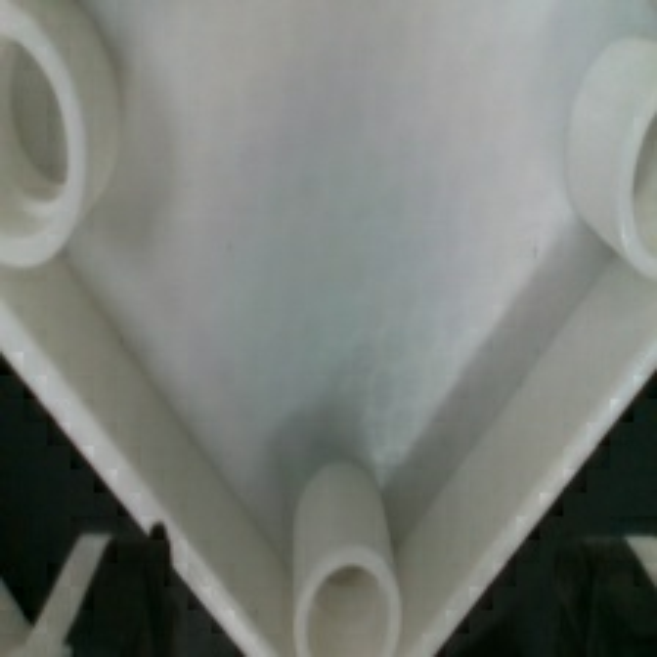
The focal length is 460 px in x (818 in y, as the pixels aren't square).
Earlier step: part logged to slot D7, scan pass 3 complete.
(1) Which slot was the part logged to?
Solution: The part was logged to slot D7.
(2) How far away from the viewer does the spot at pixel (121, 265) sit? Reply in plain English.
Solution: From the viewpoint of this photo, the spot at pixel (121, 265) is 0.132 meters away.
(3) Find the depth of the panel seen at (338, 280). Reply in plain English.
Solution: The panel seen at (338, 280) has a depth from the camera of 0.140 meters.
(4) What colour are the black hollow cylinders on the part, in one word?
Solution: White
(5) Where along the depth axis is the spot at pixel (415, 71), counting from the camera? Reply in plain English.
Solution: The spot at pixel (415, 71) lies at roughly 0.129 meters from the camera.
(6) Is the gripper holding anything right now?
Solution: Nothing that I can see
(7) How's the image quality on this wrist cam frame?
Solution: It's a bit soft and low-res, with blocky artifacts along the edges.
